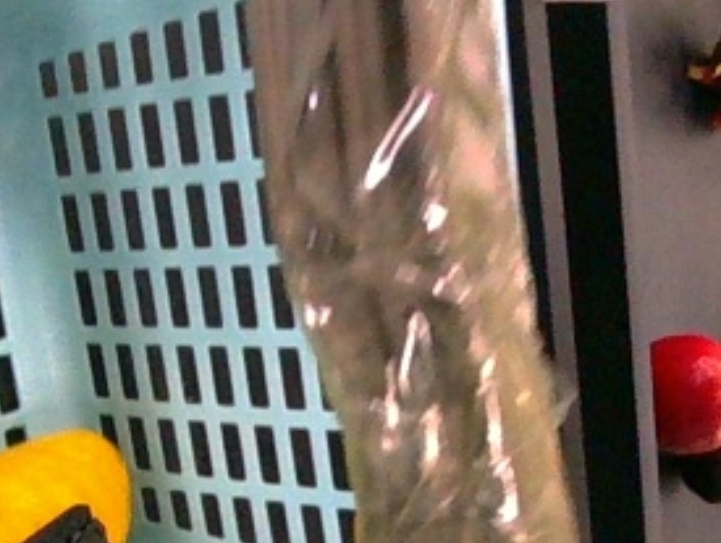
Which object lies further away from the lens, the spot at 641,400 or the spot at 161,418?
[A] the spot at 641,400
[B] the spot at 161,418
A
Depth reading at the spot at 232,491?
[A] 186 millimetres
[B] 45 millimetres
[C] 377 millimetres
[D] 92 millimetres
C
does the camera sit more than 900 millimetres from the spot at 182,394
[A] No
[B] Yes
A
